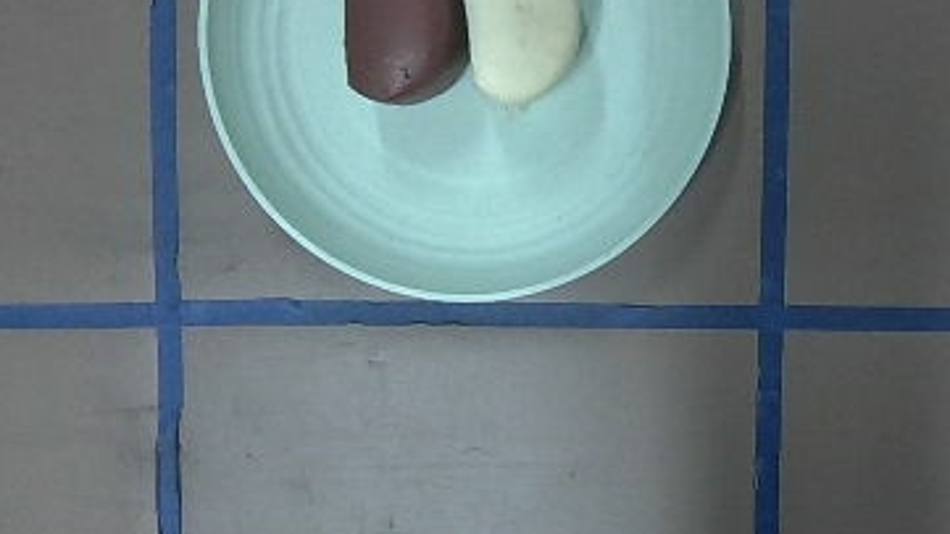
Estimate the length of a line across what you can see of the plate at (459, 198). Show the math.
Physical size ≈ 20.0 cm
Edge pixels: (201, 32), (730, 32)
Size in pixels = 730 − 201 = 529 px
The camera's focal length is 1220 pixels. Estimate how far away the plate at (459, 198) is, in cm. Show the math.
Depth = focal length × physical size / size in pixels = 1220 × 20.0 / 529 = 46.1 cm
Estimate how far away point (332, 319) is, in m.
0.489
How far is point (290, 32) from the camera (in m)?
0.478
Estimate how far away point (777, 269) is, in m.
0.488
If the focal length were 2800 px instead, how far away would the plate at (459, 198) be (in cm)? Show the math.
Depth = focal length × physical size / size in pixels = 2800 × 20.0 / 529 = 105.9 cm
